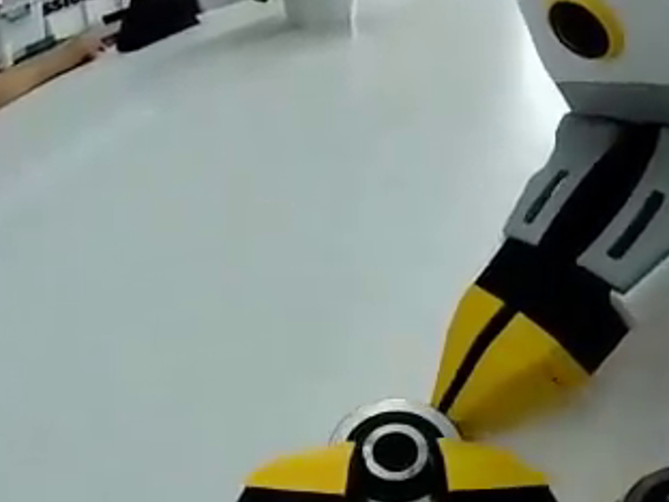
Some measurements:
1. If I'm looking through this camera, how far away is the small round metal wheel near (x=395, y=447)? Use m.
roughly 0.125 m
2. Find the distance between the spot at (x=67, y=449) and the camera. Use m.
roughly 0.153 m
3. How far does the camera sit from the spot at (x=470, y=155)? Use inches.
roughly 11.6 in
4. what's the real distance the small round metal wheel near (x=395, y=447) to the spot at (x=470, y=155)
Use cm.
roughly 22.3 cm
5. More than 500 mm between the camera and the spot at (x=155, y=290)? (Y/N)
N
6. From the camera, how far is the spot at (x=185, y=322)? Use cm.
roughly 20.3 cm
